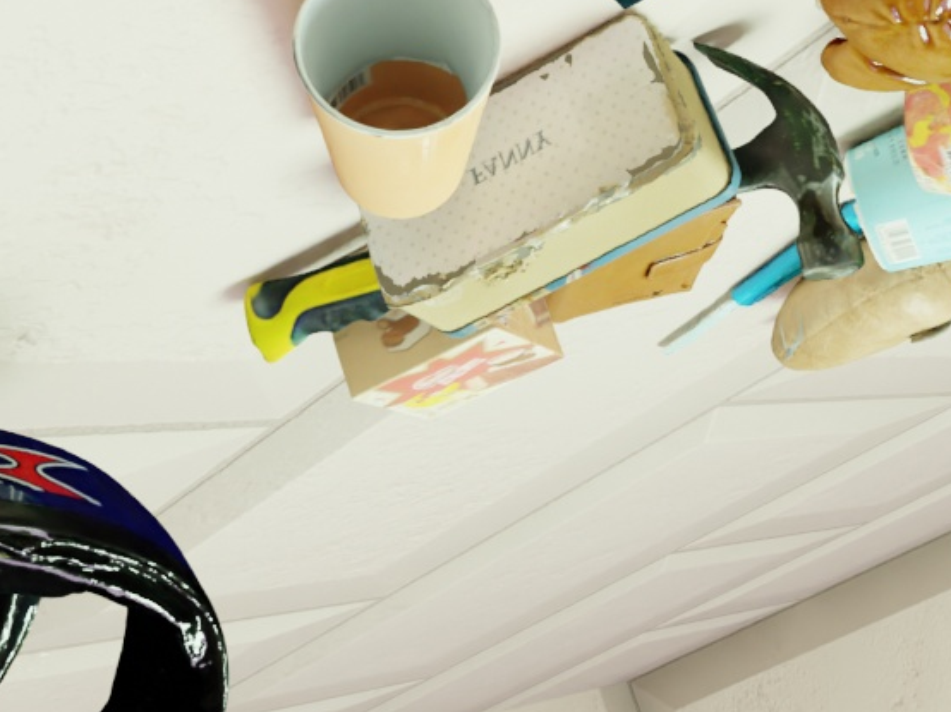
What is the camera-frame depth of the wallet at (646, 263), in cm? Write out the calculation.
Edge pixels: (543, 302), (738, 205)
Real span across the view ≈ 13.3 cm
Span in the image = √((738 - 543)² + (302 - 205)²) = 218 px
Focal length ≈ 1580 px
Depth = focal length · real span / span in the image = 1580 · 13.3 / 218 = 96.4 cm
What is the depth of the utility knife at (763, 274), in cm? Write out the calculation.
Edge pixels: (665, 348), (856, 208)
Real span across the view ≈ 16.9 cm
Span in the image = √((856 - 665)² + (348 - 208)²) = 237 px
Depth = focal length · real span / span in the image = 1580 · 16.9 / 237 = 112.7 cm
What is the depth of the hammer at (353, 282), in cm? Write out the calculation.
Edge pixels: (243, 305), (851, 212)
Real span across the view ≈ 30.9 cm
Span in the image = √((851 - 243)² + (305 - 212)²) = 615 px
Depth = focal length · real span / span in the image = 1580 · 30.9 / 615 = 79.4 cm
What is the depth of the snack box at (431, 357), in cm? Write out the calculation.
Edge pixels: (345, 380), (552, 322)
Real span across the view ≈ 11.9 cm
Span in the image = √((552 - 345)² + (380 - 322)²) = 215 px
Depth = focal length · real span / span in the image = 1580 · 11.9 / 215 = 87.5 cm
